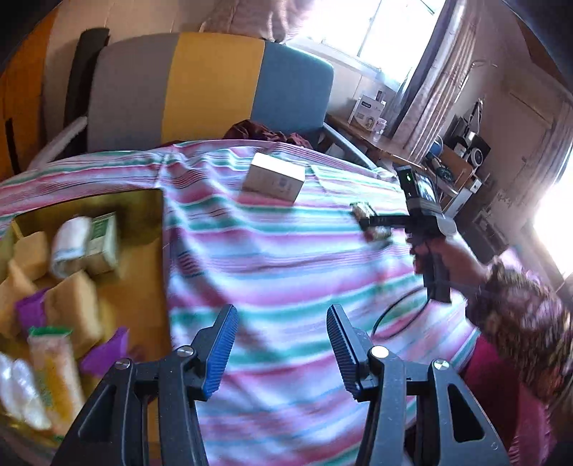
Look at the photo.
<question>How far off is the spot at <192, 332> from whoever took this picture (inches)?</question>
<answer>~7.4 inches</answer>
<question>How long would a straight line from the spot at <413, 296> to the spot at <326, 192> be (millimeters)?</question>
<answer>~275 millimeters</answer>
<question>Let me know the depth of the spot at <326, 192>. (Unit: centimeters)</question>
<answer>~45.4 centimeters</answer>
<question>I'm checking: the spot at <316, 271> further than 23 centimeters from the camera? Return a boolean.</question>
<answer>true</answer>
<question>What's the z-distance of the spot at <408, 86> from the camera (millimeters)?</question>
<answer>~1078 millimeters</answer>
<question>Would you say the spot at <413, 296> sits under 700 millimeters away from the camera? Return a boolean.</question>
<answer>true</answer>
